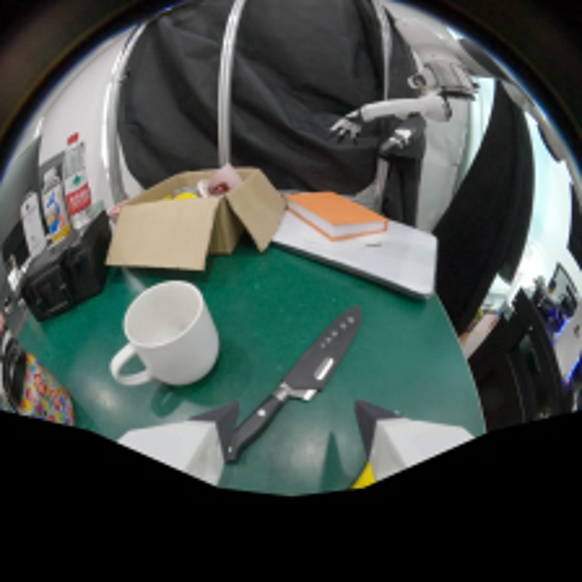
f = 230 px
Q1. The spot at (216, 406) — depth?
A1. 20.6 centimeters

Q2. Which is at less depth: the spot at (307, 458) or the spot at (162, 437)?
A2. the spot at (162, 437)

Q3. is there a white mug here
Return a boolean.
A3. true

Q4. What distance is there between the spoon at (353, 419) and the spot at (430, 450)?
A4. no spoon visible

Q5. Give me the depth of the green table at (391, 339).
A5. 28.0 centimeters

